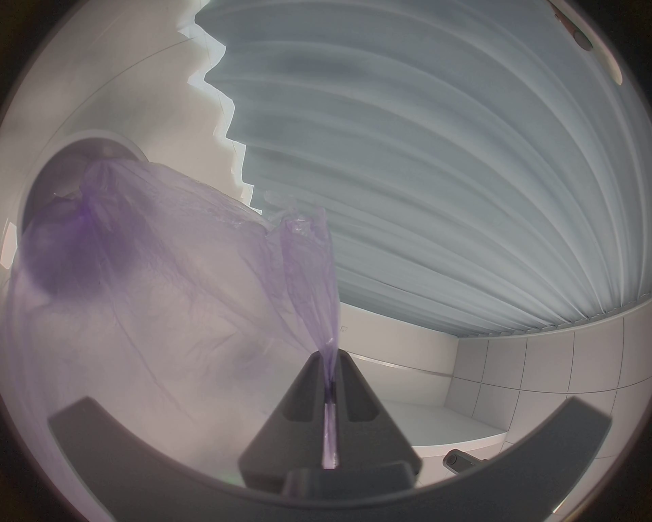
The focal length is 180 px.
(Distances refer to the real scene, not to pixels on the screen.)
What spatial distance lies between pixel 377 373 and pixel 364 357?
0.953ft

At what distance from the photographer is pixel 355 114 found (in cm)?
36.4

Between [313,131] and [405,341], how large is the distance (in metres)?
2.56

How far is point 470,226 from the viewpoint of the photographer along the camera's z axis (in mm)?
502

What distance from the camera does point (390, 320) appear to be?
2251 mm

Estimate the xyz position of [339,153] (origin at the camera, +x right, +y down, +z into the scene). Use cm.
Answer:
(3.7, -31.2, 46.2)

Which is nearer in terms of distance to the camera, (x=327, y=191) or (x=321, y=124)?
(x=321, y=124)

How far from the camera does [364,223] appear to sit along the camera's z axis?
0.75m

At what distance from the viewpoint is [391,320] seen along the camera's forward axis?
7.384 ft

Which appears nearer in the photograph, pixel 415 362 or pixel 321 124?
pixel 321 124

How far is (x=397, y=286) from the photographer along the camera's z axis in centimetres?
124.1

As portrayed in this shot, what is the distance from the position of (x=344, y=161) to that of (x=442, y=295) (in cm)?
119.9

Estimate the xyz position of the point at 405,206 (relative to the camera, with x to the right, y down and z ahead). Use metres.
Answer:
(0.301, -0.205, 0.612)

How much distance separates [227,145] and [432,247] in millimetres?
980

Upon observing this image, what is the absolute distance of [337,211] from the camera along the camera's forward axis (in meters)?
0.68

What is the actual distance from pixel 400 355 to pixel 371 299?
1137 millimetres

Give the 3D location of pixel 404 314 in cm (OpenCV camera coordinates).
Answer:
(91.8, 63.0, 189.8)

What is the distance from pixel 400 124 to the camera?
34.5 cm

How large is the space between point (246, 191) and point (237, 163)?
0.17 metres

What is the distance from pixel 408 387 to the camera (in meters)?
1.97

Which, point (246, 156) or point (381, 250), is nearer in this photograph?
point (246, 156)

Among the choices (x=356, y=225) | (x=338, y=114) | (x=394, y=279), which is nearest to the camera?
(x=338, y=114)

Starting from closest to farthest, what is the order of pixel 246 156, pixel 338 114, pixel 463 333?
pixel 338 114 < pixel 246 156 < pixel 463 333
